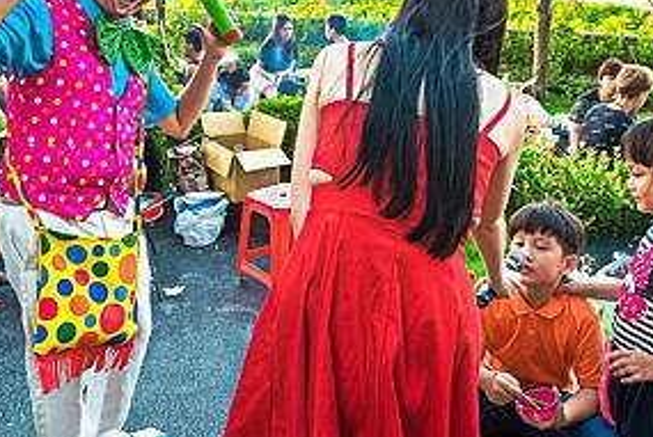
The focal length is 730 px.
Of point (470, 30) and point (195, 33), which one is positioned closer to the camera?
point (470, 30)

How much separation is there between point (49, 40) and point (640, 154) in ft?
5.34

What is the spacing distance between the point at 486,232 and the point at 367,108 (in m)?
0.55

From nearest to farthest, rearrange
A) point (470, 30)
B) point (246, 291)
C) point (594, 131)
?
1. point (470, 30)
2. point (246, 291)
3. point (594, 131)

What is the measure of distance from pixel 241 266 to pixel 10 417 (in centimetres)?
158

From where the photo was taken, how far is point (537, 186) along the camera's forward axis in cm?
485

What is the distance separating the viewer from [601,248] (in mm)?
4834

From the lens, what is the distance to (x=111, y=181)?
2.03 metres

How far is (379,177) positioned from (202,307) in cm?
267

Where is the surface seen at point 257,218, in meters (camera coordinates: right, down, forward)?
(-0.50, -0.01, 5.26)

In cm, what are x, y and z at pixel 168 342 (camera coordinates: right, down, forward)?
(-78, 60, 363)

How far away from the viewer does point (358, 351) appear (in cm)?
161

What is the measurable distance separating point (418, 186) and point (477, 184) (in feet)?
0.57

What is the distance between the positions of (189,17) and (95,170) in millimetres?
10599

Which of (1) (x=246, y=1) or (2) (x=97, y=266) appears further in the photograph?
(1) (x=246, y=1)

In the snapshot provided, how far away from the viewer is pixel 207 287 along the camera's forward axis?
422 cm

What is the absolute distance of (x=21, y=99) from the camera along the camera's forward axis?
6.06ft

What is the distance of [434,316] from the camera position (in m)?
1.58

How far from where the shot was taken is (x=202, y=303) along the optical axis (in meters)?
4.04

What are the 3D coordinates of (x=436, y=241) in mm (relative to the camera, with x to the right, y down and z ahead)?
(225, 43, 1546)

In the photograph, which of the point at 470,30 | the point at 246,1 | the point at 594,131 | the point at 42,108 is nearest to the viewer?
the point at 470,30

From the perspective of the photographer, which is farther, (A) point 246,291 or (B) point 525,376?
(A) point 246,291

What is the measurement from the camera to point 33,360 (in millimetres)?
2091
